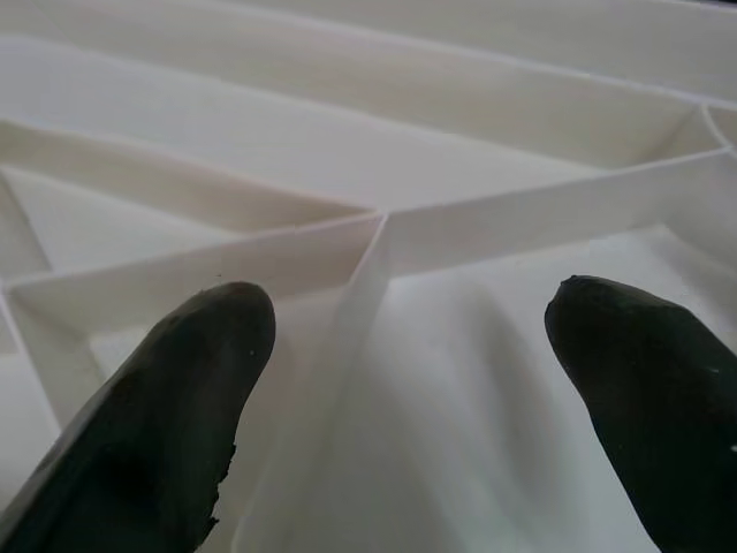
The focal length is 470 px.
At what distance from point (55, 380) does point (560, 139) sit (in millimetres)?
173

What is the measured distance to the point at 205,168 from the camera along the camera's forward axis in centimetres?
14.9

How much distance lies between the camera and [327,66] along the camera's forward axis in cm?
18.2

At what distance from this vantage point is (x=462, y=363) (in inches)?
5.22

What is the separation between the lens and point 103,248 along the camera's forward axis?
6.07 inches

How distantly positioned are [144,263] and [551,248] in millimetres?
124

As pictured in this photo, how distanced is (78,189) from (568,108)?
0.581 feet

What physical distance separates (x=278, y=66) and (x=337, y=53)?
2.6cm

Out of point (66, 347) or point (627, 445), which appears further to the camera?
point (66, 347)

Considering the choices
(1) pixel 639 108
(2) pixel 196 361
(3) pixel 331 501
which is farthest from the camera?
(1) pixel 639 108

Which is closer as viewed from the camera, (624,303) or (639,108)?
(624,303)

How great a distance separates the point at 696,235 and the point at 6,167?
0.24 m

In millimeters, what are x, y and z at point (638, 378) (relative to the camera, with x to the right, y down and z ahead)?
(42, 16, 74)

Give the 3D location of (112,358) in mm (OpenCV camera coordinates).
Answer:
(-69, 22, 124)

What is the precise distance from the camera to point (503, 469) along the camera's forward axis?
0.386 ft

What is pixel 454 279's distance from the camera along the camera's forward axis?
16.3 cm

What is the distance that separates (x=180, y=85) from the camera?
0.20 metres

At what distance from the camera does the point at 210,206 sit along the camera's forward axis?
154 millimetres

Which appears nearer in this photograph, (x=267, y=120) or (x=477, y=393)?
(x=477, y=393)

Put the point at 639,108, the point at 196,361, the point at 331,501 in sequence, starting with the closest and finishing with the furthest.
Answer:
the point at 196,361, the point at 331,501, the point at 639,108

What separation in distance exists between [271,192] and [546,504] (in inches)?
4.52

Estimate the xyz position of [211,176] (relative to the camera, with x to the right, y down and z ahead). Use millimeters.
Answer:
(-52, -32, 150)

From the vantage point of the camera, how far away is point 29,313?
11.7 cm
